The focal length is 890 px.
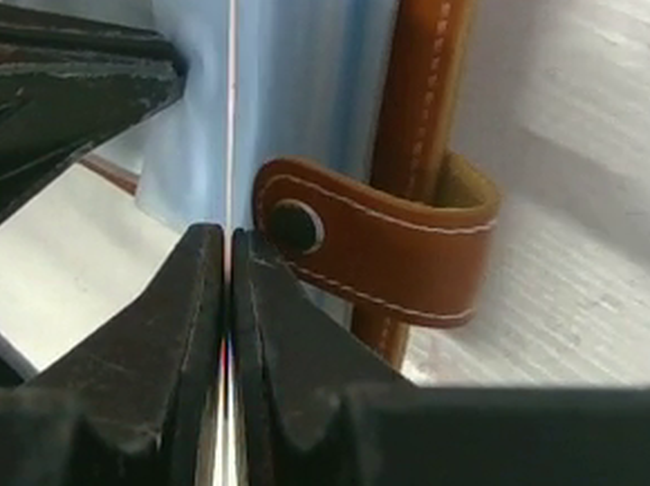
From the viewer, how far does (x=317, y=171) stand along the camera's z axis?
0.493ft

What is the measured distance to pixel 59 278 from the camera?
0.29 m

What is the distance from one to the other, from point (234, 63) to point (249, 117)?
0.01m

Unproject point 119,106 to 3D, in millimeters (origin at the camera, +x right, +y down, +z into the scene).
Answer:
(-47, -31, 198)

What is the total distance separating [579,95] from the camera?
152 mm

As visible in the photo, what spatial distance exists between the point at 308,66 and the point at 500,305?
6.2cm

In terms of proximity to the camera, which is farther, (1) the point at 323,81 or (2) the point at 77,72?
(2) the point at 77,72

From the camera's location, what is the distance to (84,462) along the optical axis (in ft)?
0.13

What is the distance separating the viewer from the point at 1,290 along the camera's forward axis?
0.32 meters

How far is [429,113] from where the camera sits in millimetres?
157

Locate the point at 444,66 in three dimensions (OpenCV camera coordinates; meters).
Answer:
(0.020, -0.030, 0.151)

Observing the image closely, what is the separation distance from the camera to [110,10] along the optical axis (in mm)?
209

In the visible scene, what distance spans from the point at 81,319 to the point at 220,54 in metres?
0.14

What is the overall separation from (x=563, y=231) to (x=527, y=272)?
1.2 centimetres

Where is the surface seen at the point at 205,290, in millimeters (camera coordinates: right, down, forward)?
(-16, 6, 115)

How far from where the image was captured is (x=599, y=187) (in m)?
0.16

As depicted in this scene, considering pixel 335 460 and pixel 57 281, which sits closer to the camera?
pixel 335 460

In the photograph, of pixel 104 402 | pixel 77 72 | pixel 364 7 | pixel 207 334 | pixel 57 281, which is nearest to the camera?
pixel 104 402

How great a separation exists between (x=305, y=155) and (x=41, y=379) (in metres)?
0.10

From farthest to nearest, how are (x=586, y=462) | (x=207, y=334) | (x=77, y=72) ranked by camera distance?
(x=77, y=72)
(x=207, y=334)
(x=586, y=462)

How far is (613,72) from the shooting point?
147 millimetres

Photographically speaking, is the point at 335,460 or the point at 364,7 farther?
the point at 364,7

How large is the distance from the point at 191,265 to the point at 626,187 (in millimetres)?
78
